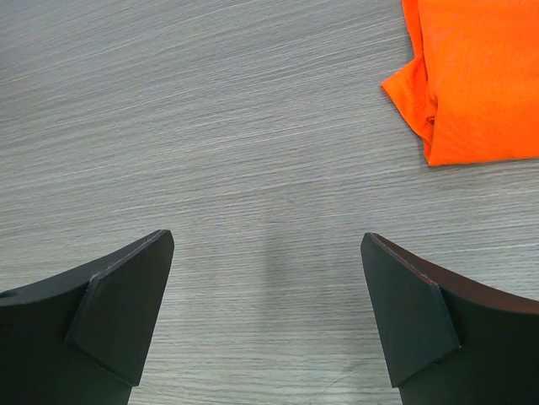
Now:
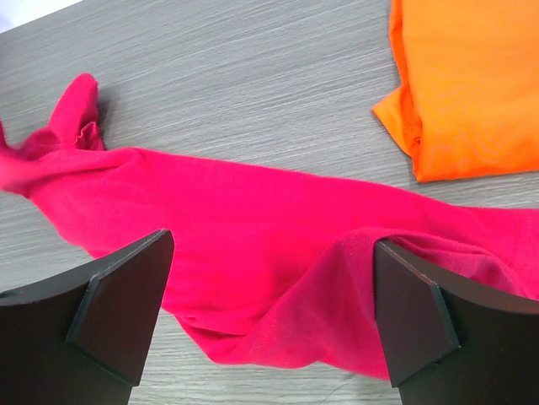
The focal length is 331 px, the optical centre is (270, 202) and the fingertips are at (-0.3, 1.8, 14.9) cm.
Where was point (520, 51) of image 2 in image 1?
out of view
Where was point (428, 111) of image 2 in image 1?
[444, 88]
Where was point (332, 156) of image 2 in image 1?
[336, 135]
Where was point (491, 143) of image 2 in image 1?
[513, 123]
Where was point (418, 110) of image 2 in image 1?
[433, 86]
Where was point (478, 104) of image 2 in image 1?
[501, 80]
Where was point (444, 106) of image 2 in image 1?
[462, 82]
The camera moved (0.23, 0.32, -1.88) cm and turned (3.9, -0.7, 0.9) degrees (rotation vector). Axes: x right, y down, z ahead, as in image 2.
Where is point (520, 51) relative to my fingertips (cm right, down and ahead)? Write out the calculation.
Match in image 1: out of view, so can't triangulate
Estimated depth ≈ 24.0 cm
Right of the camera ≈ 18.3 cm
Down from the camera ≈ -11.1 cm
Offset = (right, down, depth) − fingertips = (18.3, -11.1, 24.0) − (-0.3, 1.8, 14.9) = (18.6, -12.9, 9.1) cm
Between the fingers? no
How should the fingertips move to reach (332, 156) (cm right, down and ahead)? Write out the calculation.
Match in image 1: (336, 135)
Lens distortion: small
Corrected for the turn = (336, 135) rotated by (-3.9, 0.7, -0.9) degrees = (339, 157)
Parallax in x = 339 − 332 = 7 px, too small to triangulate
Estimated depth ≈ 29.6 cm
Right of the camera = (x − centre x) × depth / focal length = (332 − 270) × 29.6 / 331 = 5.5 cm
Down from the camera = (y − centre y) × depth / focal length = (156 − 202) × 29.6 / 331 = -4.1 cm
Offset = (right, down, depth) − fingertips = (5.5, -4.1, 29.6) − (-0.3, 1.8, 14.9) = (5.8, -5.9, 14.7) cm
Between the fingers? no
